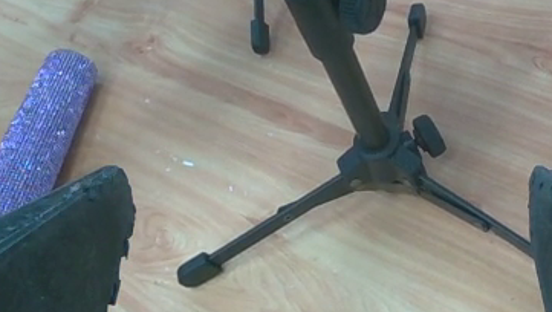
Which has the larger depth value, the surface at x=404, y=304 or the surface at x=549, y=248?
The surface at x=404, y=304
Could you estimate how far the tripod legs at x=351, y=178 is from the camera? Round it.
Around 33 centimetres
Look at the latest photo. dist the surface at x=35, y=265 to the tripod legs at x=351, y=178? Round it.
Around 23 centimetres
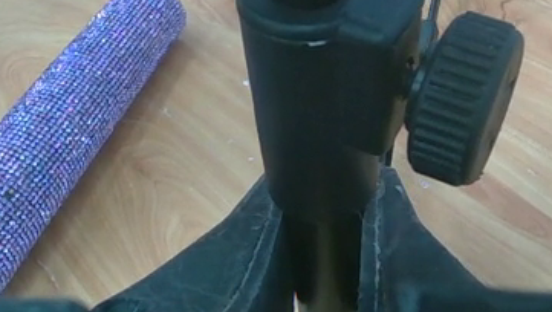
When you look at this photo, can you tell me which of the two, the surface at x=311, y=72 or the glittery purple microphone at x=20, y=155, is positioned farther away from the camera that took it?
The glittery purple microphone at x=20, y=155
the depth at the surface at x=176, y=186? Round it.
Around 29 centimetres
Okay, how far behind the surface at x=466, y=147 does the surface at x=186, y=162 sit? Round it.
Around 21 centimetres
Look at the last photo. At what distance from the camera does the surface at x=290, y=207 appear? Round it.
Around 11 centimetres
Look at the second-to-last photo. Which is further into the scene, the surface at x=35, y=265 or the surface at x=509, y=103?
The surface at x=509, y=103
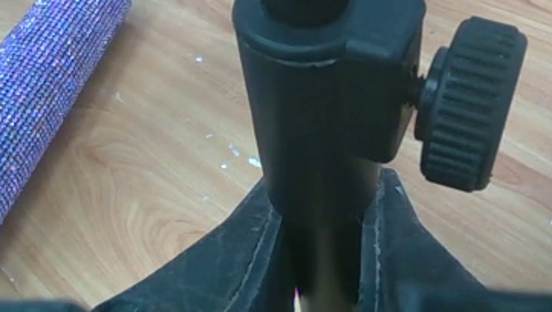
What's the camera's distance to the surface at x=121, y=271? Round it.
Around 25 centimetres
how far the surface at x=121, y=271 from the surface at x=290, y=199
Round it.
Around 16 centimetres
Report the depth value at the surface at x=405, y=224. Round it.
Around 11 centimetres
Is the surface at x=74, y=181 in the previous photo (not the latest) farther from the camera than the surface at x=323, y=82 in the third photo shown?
Yes
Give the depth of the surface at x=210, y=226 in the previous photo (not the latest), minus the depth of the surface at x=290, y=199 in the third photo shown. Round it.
17 centimetres
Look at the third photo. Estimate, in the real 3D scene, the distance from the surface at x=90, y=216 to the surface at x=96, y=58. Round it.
Around 8 centimetres
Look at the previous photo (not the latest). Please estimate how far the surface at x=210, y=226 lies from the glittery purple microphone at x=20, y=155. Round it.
Around 8 centimetres
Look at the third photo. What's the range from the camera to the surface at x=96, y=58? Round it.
Around 31 centimetres
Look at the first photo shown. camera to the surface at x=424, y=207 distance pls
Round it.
Around 34 centimetres
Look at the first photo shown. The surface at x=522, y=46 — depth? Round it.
Around 37 centimetres
